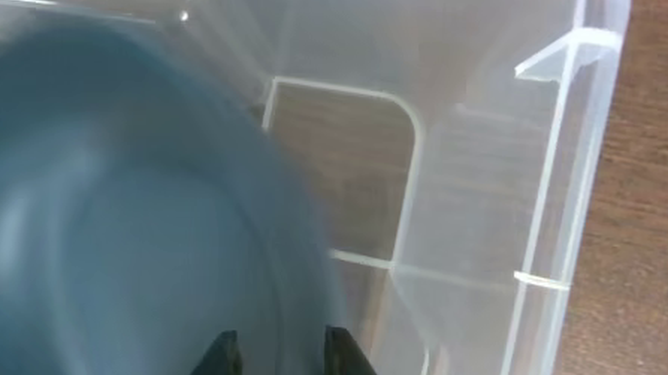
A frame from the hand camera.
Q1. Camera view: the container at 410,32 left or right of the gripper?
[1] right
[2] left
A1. 1

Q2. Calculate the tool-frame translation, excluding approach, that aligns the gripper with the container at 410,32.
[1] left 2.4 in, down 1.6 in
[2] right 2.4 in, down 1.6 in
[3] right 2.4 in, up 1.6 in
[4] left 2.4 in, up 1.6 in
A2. 3

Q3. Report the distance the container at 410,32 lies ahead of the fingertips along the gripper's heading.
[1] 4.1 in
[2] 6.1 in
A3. 2

